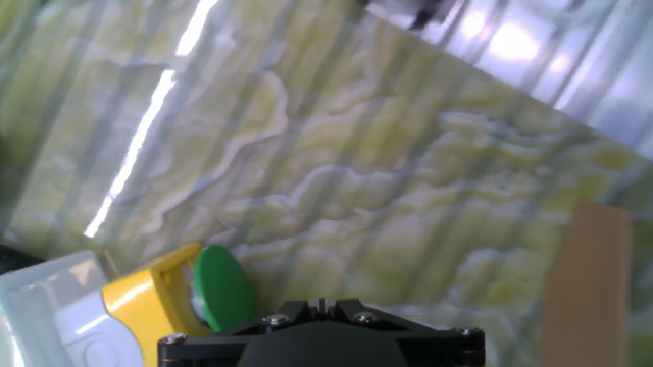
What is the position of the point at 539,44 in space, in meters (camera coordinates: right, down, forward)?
(0.174, -0.112, 0.385)

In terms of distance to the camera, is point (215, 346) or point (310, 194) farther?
point (310, 194)

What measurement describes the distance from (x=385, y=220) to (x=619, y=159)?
203 mm

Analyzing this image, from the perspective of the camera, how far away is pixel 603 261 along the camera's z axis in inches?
15.21

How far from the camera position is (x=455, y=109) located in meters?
0.383

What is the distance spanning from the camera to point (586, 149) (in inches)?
15.23

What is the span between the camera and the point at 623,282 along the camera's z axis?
38.6 cm

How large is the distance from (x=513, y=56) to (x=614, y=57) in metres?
0.086

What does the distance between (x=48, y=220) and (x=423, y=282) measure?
311 millimetres

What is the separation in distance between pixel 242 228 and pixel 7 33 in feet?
0.805

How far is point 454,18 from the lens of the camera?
383 millimetres

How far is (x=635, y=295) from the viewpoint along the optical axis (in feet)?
1.269

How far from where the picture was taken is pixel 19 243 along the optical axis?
1.226ft

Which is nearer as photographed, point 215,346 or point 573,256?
point 215,346

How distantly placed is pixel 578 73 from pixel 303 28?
23.2 cm

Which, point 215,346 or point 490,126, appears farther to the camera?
point 490,126

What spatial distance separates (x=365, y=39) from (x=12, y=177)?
12.10 inches

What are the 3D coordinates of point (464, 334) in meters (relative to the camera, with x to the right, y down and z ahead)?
(0.034, 0.040, 0.118)

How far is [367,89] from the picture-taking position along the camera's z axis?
1.249 feet

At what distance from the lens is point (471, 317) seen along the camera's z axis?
15.20 inches

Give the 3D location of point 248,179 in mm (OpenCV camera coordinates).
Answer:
(-67, 0, 379)
